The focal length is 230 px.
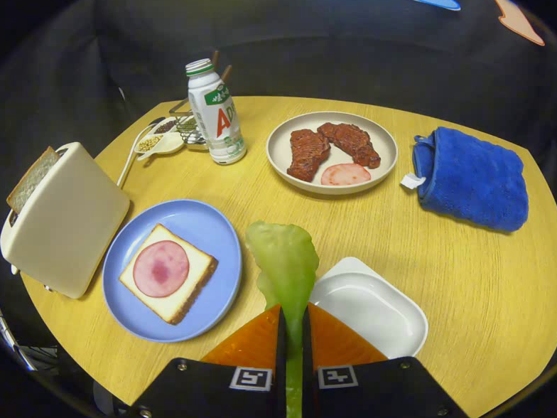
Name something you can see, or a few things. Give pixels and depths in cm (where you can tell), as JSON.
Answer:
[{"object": "beige plate", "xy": [381, 145], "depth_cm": 33.3}, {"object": "cream toaster", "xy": [66, 223]}, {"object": "round wooden table", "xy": [488, 283]}, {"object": "bread slice", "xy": [33, 178]}, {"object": "blue plate", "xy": [204, 223], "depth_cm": 29.1}, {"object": "spoon", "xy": [145, 156], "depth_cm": 42.7}]

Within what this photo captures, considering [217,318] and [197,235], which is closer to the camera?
[217,318]

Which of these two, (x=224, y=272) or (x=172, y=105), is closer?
(x=224, y=272)

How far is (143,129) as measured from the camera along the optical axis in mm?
569

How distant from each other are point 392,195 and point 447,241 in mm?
107

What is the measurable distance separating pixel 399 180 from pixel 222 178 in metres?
0.279

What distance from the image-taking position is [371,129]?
35.6 cm

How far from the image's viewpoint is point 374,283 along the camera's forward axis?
20.5 cm

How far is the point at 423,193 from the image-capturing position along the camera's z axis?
0.254 m

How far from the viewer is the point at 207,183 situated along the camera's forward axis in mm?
366

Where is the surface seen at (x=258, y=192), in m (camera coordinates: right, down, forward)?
(-0.029, -0.028, 0.334)

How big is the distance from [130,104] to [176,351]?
40.28 inches

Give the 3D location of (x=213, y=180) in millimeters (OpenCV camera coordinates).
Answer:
(-108, -53, 367)

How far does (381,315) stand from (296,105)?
0.534m

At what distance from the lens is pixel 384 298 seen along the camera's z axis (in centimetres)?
19.7

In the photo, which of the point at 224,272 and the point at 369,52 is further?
the point at 369,52

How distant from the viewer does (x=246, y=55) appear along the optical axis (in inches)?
19.18

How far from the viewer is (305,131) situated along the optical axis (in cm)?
38.9
